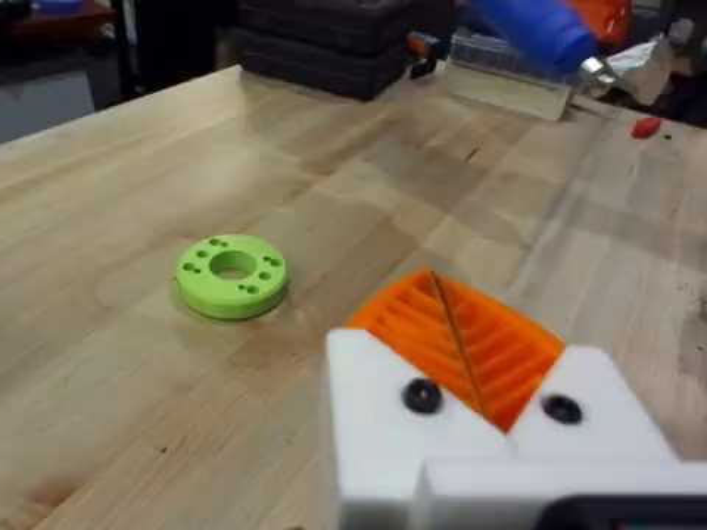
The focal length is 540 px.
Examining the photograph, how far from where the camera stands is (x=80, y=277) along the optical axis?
41.5 cm

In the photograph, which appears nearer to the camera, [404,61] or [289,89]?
[289,89]

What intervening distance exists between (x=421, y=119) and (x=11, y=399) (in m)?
0.62

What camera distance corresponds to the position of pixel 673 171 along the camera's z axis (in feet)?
2.38

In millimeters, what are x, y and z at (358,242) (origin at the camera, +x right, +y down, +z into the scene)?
(4, -21, 506)

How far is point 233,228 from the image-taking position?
0.50 metres

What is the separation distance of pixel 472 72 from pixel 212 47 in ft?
6.09

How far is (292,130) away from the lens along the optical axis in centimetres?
68.9

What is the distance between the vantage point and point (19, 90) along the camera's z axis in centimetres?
136.0

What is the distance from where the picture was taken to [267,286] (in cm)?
40.6

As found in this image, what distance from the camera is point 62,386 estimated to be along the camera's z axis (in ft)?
1.08

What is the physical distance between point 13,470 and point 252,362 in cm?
15.5

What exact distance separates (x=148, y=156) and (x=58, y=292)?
23.6 centimetres

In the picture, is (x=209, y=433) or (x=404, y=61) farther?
(x=404, y=61)

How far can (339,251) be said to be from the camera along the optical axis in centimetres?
49.1

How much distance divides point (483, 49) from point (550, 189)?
27.2 cm

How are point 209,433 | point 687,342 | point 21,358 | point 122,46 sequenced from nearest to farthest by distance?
1. point 209,433
2. point 21,358
3. point 687,342
4. point 122,46

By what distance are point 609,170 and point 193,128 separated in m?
0.52

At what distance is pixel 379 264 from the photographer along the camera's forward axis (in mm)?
483

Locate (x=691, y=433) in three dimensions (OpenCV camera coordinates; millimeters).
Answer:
(224, 113, 380)

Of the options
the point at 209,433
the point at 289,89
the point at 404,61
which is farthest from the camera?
the point at 404,61

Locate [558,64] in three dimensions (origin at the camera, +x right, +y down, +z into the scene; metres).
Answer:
(0.155, -0.152, 0.426)

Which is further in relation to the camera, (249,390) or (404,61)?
(404,61)
